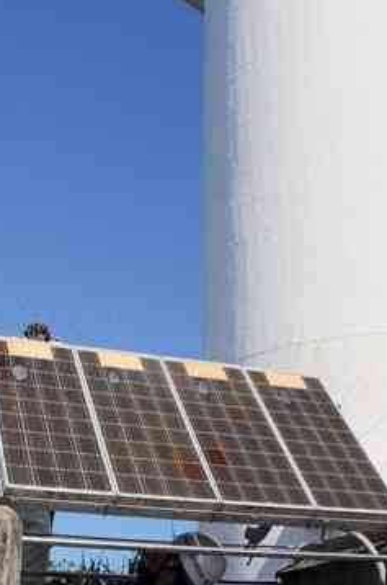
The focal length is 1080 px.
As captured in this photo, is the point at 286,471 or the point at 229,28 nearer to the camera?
the point at 286,471

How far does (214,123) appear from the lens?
12217 millimetres

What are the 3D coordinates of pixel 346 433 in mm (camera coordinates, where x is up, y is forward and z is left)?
(-831, 6360, -901)

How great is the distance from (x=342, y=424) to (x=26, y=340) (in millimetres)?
1931

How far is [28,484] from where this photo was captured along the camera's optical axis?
4.98 meters

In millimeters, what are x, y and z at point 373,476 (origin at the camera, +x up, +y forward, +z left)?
(-1012, 5962, -987)

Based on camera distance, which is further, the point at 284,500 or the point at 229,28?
the point at 229,28

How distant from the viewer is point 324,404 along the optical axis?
668 cm

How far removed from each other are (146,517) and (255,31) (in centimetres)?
771

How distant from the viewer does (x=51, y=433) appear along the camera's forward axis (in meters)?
5.45

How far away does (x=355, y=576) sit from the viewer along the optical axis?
5.94 meters

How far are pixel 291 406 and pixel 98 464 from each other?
1628mm

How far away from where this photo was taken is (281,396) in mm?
6590

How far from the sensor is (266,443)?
601cm

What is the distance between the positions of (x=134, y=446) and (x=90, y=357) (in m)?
0.88

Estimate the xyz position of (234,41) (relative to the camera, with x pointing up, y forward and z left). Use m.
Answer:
(2.82, 12.09, -0.46)

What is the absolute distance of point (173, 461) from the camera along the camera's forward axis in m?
5.55

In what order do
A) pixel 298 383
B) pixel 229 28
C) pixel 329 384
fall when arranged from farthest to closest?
pixel 229 28, pixel 329 384, pixel 298 383

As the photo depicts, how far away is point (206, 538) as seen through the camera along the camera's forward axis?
25.0 ft

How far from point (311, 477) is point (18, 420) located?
1586 mm

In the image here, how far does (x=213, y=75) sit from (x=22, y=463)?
809 centimetres

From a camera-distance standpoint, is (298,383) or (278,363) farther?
(278,363)

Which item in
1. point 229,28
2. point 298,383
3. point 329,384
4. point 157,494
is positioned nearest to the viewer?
point 157,494
